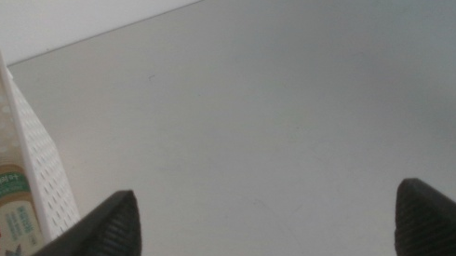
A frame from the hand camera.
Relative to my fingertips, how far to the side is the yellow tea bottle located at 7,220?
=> left: 22.4 cm
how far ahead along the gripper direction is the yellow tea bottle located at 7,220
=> 21.3 cm
